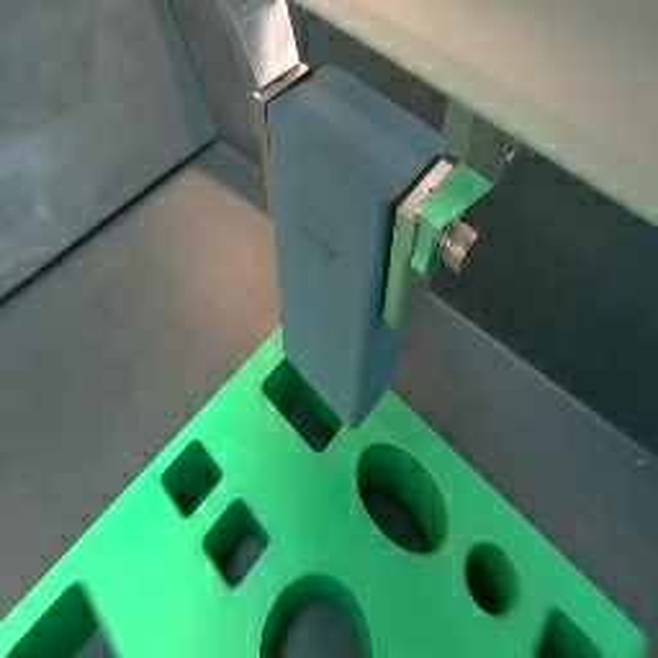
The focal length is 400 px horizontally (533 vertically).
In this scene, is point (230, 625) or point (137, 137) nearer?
point (230, 625)

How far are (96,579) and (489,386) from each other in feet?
0.887

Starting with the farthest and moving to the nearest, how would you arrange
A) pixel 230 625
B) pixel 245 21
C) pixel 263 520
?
pixel 263 520 → pixel 230 625 → pixel 245 21

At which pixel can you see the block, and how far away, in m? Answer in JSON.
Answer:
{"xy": [335, 245], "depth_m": 0.132}

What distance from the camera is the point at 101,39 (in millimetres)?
396

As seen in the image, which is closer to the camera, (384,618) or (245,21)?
(245,21)

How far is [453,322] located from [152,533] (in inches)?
9.89

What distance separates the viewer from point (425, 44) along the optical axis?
0.248ft

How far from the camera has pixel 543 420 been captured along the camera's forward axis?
0.293 metres

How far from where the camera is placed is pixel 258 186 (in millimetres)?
421

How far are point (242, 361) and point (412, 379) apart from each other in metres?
0.133

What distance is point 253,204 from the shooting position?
0.407 metres

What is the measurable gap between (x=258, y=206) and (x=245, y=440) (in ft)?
0.740

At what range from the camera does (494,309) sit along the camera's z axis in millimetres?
319

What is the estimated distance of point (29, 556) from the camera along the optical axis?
24.8cm

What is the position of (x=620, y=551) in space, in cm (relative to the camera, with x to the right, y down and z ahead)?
(18.8, 10.5, 25.0)

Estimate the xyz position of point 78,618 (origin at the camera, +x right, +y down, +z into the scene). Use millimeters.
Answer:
(-128, 115, 209)

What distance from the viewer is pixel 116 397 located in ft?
0.988
